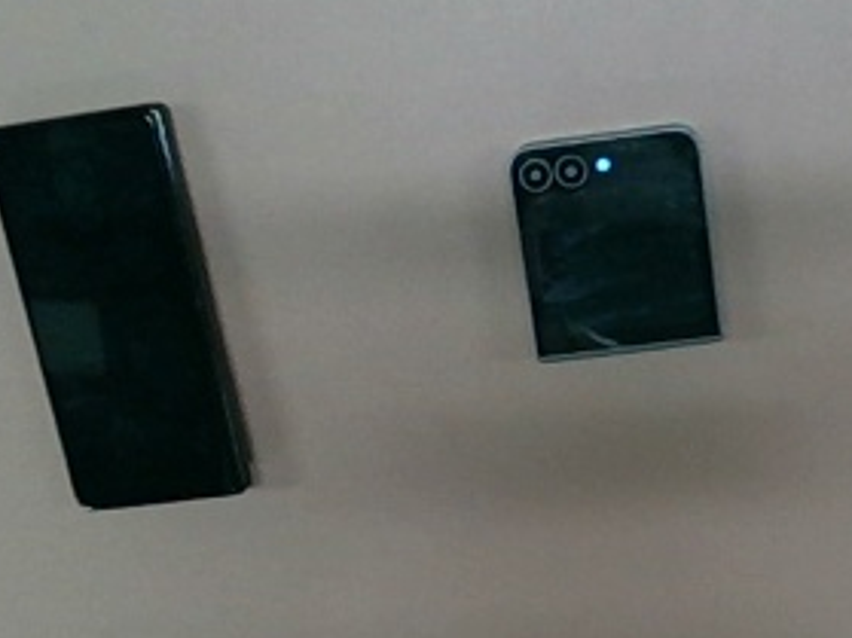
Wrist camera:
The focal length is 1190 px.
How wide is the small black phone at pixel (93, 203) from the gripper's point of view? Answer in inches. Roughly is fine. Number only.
3
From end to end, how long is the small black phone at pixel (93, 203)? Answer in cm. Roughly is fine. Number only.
16
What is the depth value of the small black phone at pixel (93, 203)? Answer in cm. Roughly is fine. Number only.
45
